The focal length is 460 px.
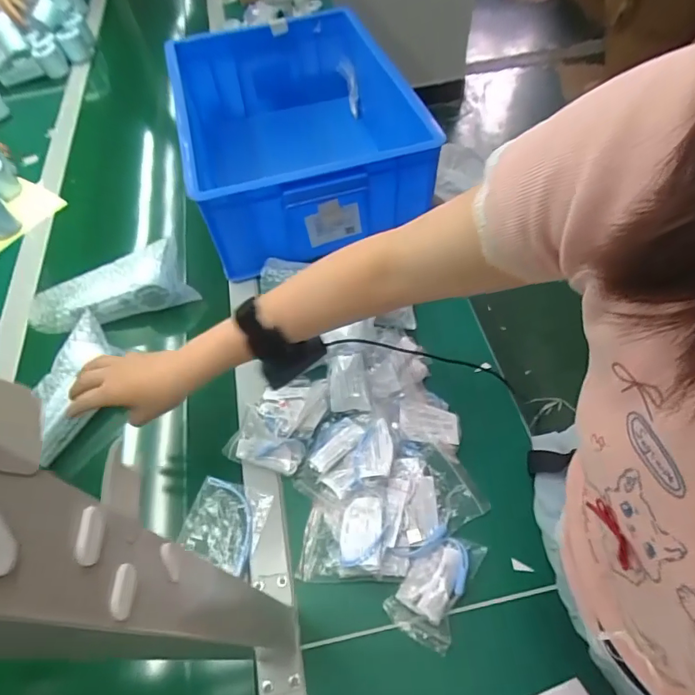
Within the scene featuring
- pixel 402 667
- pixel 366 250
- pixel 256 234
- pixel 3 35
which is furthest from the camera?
pixel 3 35

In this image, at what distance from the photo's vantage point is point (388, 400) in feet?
1.789

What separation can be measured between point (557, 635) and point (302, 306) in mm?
390

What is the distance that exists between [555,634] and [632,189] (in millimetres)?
428

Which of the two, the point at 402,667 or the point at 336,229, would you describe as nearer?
the point at 402,667

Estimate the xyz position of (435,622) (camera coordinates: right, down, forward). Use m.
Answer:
(0.084, 0.262, 0.440)

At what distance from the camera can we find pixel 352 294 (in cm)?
38.6

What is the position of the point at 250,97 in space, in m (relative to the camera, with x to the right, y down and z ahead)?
(-0.191, -0.491, 0.910)

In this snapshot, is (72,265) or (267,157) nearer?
(267,157)

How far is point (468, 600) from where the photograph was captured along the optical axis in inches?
18.10

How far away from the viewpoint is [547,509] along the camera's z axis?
0.455 meters

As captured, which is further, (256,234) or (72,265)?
(72,265)

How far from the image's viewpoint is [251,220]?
63.7 centimetres

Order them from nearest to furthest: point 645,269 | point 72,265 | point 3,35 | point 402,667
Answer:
point 645,269
point 402,667
point 3,35
point 72,265

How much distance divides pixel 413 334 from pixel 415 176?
0.223m

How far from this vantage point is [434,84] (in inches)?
94.32

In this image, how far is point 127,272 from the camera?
649 mm

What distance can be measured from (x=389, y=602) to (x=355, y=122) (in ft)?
3.057

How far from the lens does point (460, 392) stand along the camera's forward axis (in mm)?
610

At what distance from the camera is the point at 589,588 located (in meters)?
0.340

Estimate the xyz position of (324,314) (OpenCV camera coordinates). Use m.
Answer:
(-0.020, -0.029, 0.401)

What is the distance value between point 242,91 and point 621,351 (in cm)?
90.3

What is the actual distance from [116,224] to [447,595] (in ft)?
4.655
